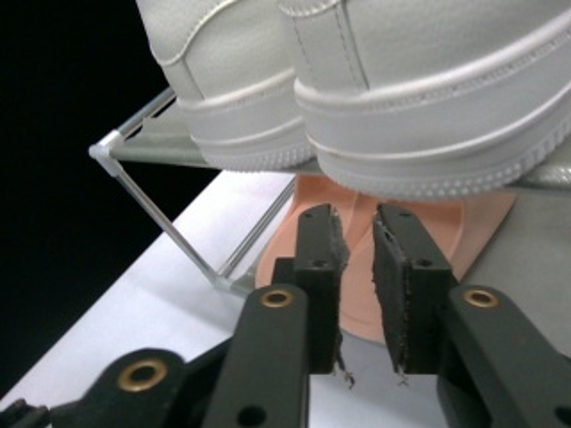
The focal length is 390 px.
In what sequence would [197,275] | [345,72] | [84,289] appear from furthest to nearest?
1. [84,289]
2. [197,275]
3. [345,72]

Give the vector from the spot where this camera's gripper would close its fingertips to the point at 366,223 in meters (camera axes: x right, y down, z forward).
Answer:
(0.058, 0.003, 0.251)

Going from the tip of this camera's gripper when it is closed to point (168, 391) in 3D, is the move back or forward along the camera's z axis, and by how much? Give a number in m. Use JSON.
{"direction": "back", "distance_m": 0.057}

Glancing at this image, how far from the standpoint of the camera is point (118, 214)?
113.3cm

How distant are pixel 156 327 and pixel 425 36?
16.35 inches

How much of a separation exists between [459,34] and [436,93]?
0.016 meters

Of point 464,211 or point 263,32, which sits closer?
point 263,32

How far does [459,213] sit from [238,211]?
0.294 meters

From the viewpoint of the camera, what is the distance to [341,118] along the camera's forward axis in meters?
0.125

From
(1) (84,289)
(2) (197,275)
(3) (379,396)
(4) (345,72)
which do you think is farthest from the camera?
(1) (84,289)

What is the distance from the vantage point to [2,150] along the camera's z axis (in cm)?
95.1

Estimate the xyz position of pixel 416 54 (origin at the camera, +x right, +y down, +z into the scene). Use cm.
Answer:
(3.6, -4.4, 10.2)

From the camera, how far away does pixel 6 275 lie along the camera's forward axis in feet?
3.248

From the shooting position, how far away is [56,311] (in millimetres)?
1075

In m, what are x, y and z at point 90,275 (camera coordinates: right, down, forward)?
(-0.534, 0.170, 1.116)

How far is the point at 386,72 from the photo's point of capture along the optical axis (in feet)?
0.357

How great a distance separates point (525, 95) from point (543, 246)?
9.37 inches

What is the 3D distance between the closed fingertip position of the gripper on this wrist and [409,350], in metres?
0.041

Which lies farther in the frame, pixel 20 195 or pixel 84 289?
pixel 84 289

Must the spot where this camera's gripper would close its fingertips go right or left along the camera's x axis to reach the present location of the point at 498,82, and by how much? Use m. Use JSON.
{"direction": "right", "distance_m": 0.039}

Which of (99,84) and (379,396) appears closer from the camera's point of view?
(379,396)

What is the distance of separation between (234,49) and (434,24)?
7.6 centimetres

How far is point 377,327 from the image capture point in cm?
27.7

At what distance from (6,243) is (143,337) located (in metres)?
0.753

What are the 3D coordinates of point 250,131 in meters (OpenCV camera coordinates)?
(-0.014, -0.034, 0.163)

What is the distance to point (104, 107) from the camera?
1071 millimetres

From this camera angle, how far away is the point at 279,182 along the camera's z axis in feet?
1.730
